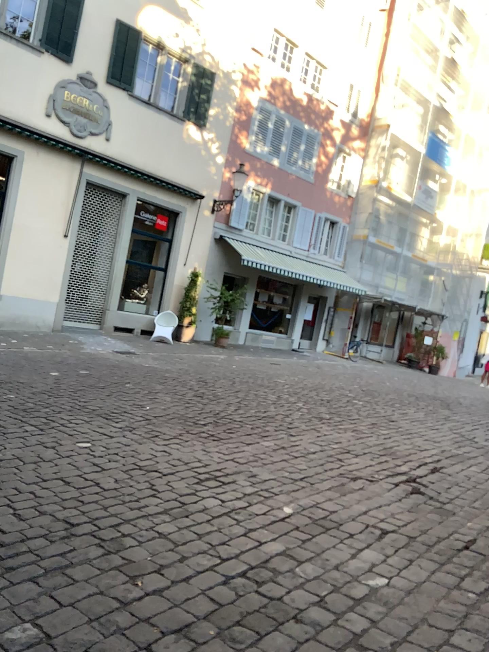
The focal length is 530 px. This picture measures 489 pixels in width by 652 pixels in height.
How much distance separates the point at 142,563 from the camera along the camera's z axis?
2506mm

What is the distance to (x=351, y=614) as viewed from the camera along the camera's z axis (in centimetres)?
226

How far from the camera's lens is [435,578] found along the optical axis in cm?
264

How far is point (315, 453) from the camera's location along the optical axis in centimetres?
487

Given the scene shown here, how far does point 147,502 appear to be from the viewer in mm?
3289

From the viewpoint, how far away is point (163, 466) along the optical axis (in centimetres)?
404

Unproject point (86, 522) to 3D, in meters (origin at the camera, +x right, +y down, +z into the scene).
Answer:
(-0.85, 1.10, 2.90)

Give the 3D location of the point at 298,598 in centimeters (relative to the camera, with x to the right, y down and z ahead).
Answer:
(24, 122, 233)

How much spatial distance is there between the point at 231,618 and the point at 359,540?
3.68 ft

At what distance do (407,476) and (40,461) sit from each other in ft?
9.54

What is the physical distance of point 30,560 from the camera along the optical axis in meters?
2.42

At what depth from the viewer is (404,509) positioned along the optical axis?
3625 millimetres

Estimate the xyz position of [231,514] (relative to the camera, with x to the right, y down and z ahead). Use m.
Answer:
(-0.07, 1.18, 3.22)

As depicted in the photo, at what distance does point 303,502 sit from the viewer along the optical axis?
3.56 m
